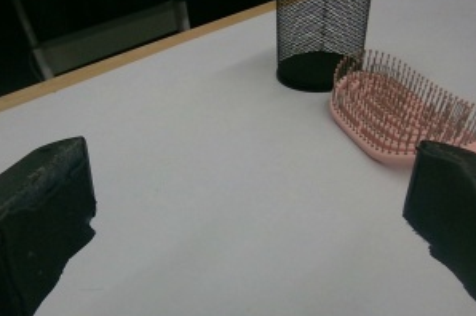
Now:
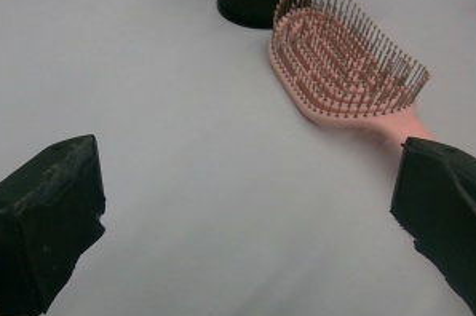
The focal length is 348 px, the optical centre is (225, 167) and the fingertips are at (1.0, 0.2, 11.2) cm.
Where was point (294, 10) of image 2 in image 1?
[351, 73]
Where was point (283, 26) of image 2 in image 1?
[342, 86]
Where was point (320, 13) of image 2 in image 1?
[373, 74]
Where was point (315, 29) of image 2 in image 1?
[371, 86]
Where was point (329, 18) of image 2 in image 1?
[383, 76]
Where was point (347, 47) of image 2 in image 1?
[403, 97]
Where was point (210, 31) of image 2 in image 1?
[272, 96]
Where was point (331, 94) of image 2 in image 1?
[395, 137]
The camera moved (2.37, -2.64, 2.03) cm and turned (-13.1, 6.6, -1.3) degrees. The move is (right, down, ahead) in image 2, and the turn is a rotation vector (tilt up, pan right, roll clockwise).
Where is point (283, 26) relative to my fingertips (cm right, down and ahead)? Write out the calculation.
Same point in image 1: (342, 86)
Lens distortion: small
Without the rotation = (342, 86) rotated by (13.1, -6.6, 1.3) degrees = (309, 3)
Disparity in x = 309 - 283 = 26 px
Pixels from centre = 309 - 225 = 84 px
Depth = (focal length * move right - pixels from centre * move ahead) / disparity = (348 * 2.37 - 84 * 2.03) / 26 = (824.76 - 170.52) / 26 = 654.24 / 26 = 25.2 cm
Right of the camera = (x - centre x) * depth / focal length = (283 - 225) * 25.2 / 348 = 4.2 cm
Down from the camera = (y - centre y) * depth / focal length = (26 - 167) * 25.2 / 348 = -10.2 cm
From the fingertips = (right, down, depth) - fingertips = (4.2, -10.2, 25.2) - (1.0, 0.2, 11.2) = (3.2, -10.4, 14.0) cm
Would the fingertips close on that exact spot? no
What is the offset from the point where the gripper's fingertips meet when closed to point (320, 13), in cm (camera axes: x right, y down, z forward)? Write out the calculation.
Same point in image 1: (373, 74)
Lens distortion: small
Without the rotation = (373, 74) rotated by (13.1, -6.6, 1.3) degrees = (342, -9)
Disparity in x = 342 - 320 = 22 px
Pixels from centre = 342 - 225 = 117 px
Depth = (focal length * move right - pixels from centre * move ahead) / disparity = (348 * 2.37 - 117 * 2.03) / 22 = (824.76 - 237.51) / 22 = 587.25 / 22 = 26.7 cm
Right of the camera = (x - centre x) * depth / focal length = (320 - 225) * 26.7 / 348 = 7.3 cm
Down from the camera = (y - centre y) * depth / focal length = (13 - 167) * 26.7 / 348 = -11.8 cm
From the fingertips = (right, down, depth) - fingertips = (7.3, -11.8, 26.7) - (1.0, 0.2, 11.2) = (6.3, -12.0, 15.5) cm
Would the fingertips close on that exact spot? no
